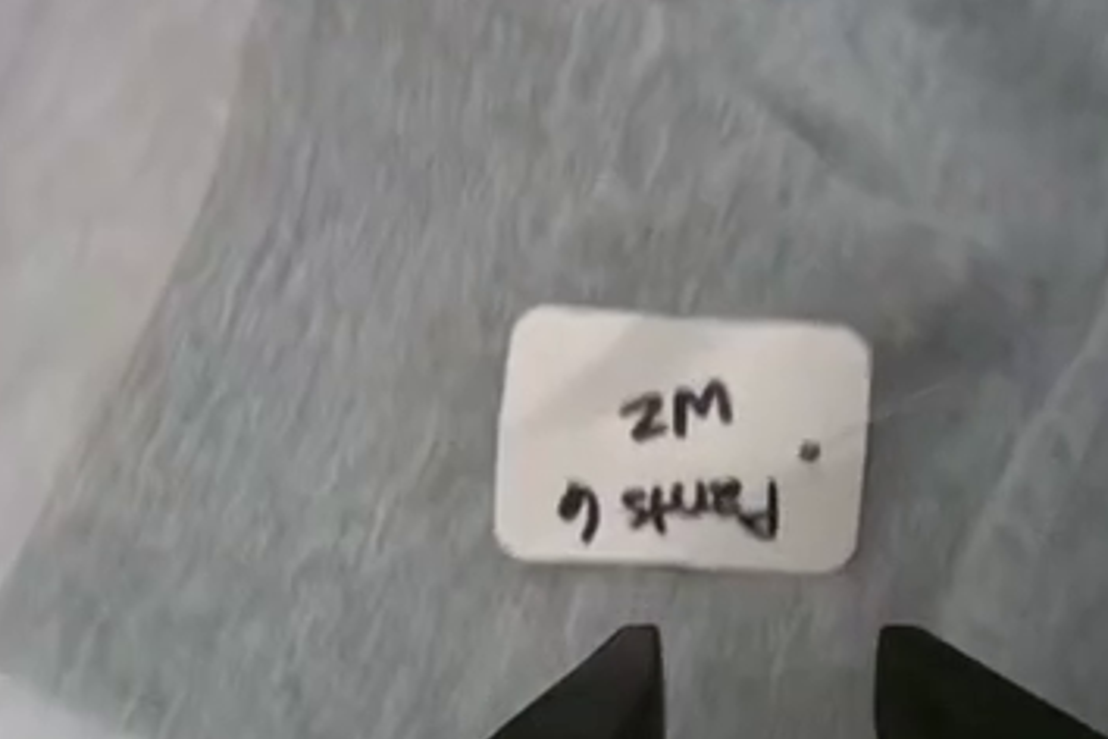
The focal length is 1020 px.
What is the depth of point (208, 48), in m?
0.17
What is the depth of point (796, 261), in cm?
16.7
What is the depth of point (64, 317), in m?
0.16
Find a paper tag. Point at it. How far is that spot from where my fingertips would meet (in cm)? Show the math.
Where the fingertips would meet: at (769, 678), depth ~ 11.0 cm
Paper tag: at (683, 424), depth ~ 15.7 cm
Forward = object depth - fingertip depth = 15.7 - 11.0 = 4.7 cm
Right of the fingertips ~ -0.9 cm
Down from the fingertips ~ -3.1 cm
Straight-line distance = sqrt(forward**2 + right**2 + down**2) = sqrt(4.7**2 + (-0.9)**2 + (-3.1)**2) = 5.7 cm
